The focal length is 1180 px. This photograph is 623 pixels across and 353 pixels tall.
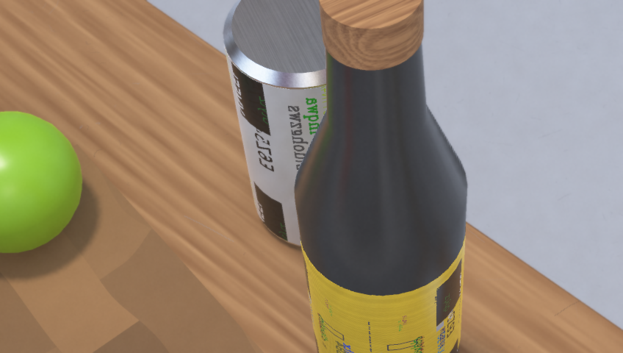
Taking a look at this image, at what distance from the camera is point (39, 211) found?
536mm

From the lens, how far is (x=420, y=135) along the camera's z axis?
14.71 inches

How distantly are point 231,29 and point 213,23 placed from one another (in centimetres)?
119.1

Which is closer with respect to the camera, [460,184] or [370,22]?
[370,22]

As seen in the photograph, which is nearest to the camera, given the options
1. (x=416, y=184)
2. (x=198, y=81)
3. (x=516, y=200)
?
(x=416, y=184)

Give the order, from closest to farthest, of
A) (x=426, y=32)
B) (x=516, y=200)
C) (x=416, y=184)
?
1. (x=416, y=184)
2. (x=516, y=200)
3. (x=426, y=32)

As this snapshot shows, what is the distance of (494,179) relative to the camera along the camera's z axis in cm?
146.0

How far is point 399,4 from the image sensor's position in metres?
0.332

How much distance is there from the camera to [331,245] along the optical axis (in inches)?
15.59

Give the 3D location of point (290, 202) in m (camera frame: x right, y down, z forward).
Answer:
(-0.009, 0.012, 0.532)

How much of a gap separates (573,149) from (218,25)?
1.713 feet

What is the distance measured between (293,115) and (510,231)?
967 millimetres

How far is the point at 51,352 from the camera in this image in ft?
1.764

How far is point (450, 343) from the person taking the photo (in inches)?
18.22

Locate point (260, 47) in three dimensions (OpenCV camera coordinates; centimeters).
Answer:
(-2.1, -5.2, 47.7)

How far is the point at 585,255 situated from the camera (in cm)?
138.4

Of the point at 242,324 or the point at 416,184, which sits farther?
the point at 242,324

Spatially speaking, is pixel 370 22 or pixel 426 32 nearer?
pixel 370 22

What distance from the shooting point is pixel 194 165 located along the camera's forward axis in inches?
23.58

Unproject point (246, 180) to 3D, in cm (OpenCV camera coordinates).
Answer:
(-3.2, 0.2, 59.1)

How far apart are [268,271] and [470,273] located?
9.4 cm

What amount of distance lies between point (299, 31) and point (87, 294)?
16.9cm
